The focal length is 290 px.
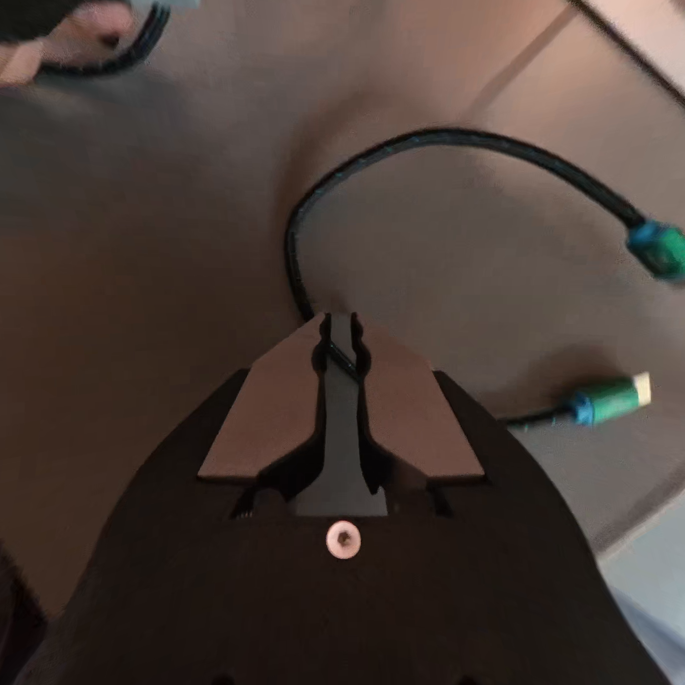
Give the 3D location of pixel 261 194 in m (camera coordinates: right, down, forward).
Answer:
(-0.047, -0.086, 0.167)

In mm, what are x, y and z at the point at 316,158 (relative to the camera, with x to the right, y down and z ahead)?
(-15, -109, 170)

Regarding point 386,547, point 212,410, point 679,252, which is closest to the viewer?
point 386,547

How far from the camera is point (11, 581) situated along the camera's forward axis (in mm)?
171

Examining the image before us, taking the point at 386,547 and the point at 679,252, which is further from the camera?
the point at 679,252

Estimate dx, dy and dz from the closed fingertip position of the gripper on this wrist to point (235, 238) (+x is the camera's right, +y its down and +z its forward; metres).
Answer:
(-0.061, -0.045, 0.011)

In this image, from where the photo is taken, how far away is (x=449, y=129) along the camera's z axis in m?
0.164

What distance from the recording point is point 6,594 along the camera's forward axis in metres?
0.182

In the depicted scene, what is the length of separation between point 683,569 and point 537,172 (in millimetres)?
220

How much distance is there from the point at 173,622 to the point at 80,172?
227 mm

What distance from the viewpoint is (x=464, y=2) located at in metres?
0.184

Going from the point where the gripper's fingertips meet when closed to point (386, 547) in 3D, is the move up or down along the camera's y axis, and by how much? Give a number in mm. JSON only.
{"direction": "down", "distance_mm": 49}

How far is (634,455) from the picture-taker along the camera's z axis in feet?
0.491

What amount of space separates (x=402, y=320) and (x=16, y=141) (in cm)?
24.9

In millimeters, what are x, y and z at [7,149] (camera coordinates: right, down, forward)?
(-196, -113, 168)

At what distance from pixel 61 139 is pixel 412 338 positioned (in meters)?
0.236

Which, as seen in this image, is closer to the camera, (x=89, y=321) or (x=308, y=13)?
(x=89, y=321)

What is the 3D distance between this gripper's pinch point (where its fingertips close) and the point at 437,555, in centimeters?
11.7

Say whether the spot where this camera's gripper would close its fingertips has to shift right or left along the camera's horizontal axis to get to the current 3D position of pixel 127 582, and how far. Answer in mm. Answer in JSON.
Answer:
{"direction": "left", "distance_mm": 35}

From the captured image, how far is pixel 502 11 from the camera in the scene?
184 millimetres

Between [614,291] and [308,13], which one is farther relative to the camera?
[308,13]

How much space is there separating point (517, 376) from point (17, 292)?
0.277 metres

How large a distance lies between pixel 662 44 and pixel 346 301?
0.253 meters

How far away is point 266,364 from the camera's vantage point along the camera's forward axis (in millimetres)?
98

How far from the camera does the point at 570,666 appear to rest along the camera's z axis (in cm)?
3.8

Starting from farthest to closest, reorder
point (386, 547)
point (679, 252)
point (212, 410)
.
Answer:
point (679, 252) → point (212, 410) → point (386, 547)

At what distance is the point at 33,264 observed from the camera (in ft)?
0.525
